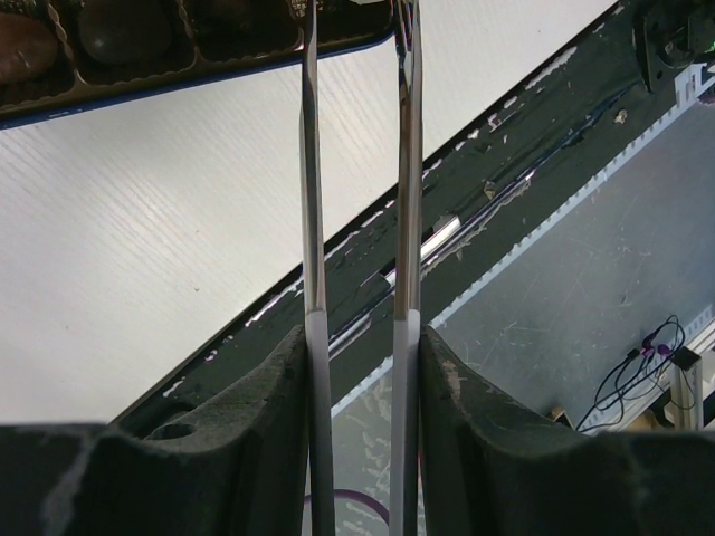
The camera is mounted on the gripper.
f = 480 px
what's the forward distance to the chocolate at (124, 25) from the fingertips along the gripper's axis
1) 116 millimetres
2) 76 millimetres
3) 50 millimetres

1

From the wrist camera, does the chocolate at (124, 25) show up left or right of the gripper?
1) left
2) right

1

